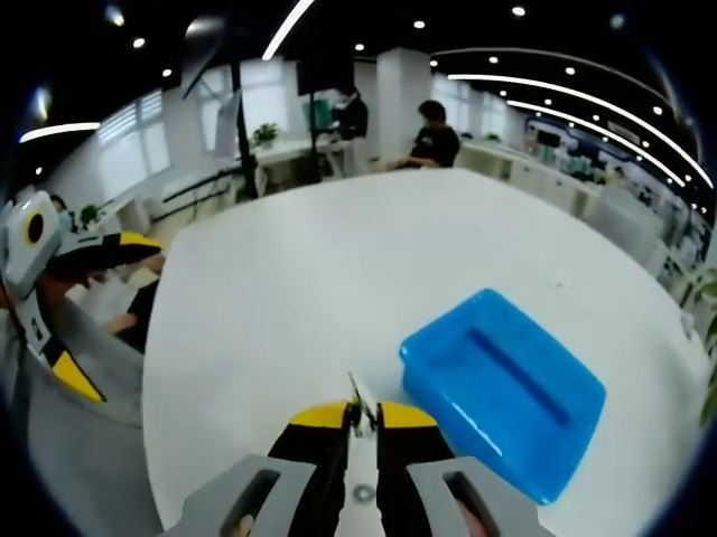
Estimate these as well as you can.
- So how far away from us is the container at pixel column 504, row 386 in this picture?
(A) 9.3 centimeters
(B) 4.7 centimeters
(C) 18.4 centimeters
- (C) 18.4 centimeters
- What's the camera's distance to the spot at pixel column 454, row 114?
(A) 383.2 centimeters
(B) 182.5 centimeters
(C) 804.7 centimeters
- (A) 383.2 centimeters
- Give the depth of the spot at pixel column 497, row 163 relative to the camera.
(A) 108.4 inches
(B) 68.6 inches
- (A) 108.4 inches
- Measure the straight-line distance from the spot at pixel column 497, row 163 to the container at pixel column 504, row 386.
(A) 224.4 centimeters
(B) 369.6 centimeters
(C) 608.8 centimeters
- (B) 369.6 centimeters
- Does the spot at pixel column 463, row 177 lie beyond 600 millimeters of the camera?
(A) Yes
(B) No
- (A) Yes
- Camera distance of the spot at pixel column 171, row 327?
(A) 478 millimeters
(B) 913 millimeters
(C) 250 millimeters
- (C) 250 millimeters
